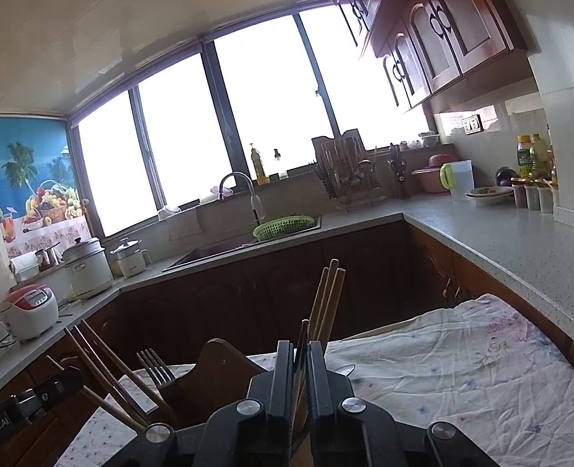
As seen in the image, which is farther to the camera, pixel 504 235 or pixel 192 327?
pixel 192 327

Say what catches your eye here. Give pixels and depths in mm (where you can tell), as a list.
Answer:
- thin dark utensil [303,351]
- fork [155,366]: 224 mm
- holder [213,375]: 193 mm

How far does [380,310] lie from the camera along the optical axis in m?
1.136

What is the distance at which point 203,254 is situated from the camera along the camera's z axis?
1.510 metres

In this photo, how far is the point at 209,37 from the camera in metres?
1.627

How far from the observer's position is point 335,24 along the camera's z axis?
5.138 ft

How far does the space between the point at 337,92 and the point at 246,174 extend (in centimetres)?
76.3

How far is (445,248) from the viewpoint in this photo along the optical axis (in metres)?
0.694

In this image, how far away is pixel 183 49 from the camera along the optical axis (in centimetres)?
165.5

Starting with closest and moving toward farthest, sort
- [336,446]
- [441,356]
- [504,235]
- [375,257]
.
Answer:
[336,446]
[441,356]
[504,235]
[375,257]

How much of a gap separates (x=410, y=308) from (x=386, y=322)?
117 millimetres

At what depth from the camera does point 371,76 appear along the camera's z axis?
1614mm

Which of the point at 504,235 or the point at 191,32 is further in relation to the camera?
the point at 191,32

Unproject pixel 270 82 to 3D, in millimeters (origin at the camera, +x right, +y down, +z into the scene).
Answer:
(-109, -967, 1695)

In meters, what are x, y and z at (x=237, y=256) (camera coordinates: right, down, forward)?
(-0.200, 0.092, 1.186)

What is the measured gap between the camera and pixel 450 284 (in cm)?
69.0

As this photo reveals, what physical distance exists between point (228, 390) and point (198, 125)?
1873mm

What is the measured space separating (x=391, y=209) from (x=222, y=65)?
1.434m
